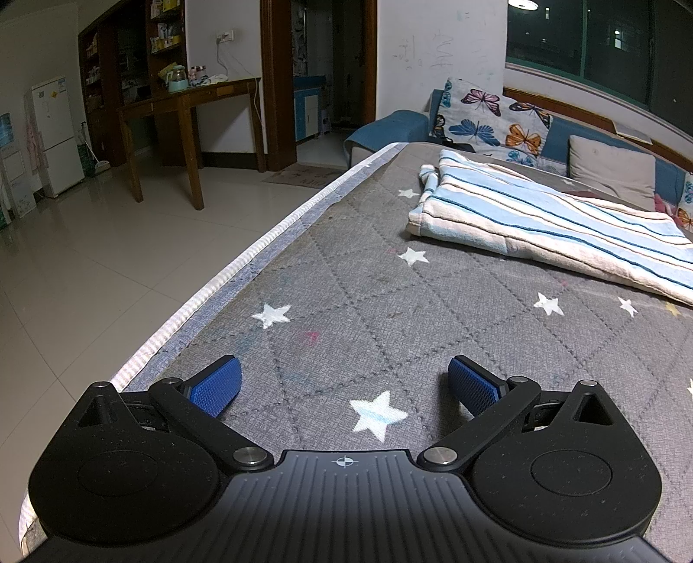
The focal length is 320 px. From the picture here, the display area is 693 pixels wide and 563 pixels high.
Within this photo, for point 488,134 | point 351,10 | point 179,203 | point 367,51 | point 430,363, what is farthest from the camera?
point 351,10

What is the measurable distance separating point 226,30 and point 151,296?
207.6 centimetres

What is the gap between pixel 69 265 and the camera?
1.383m

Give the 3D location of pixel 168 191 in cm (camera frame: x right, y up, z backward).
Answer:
(-134.7, 71.9, -214.4)

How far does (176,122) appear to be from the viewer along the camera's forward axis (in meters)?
2.357

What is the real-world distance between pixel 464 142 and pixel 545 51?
138.4 centimetres

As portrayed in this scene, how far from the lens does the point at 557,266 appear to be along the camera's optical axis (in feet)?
0.723

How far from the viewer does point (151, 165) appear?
9.269ft

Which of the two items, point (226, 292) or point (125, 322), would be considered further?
point (125, 322)

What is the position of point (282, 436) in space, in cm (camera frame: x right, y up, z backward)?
(-2.6, -6.4, -12.5)

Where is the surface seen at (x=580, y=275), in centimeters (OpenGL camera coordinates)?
(19.5, 0.8, -21.8)

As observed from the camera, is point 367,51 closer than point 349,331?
No

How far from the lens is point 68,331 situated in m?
0.997

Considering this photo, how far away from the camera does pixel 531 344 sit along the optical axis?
162 millimetres

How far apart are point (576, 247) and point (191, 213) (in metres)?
1.986

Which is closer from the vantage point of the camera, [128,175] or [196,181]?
[196,181]

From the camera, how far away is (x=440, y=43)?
144.8 centimetres

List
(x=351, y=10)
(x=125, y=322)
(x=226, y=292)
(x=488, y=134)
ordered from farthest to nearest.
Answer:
(x=351, y=10)
(x=488, y=134)
(x=125, y=322)
(x=226, y=292)

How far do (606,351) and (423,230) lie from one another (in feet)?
0.532

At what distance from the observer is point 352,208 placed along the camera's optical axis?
0.303 m

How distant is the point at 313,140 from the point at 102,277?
2392 mm

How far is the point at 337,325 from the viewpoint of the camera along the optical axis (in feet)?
0.584

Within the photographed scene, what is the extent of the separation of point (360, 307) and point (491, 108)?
5.437ft
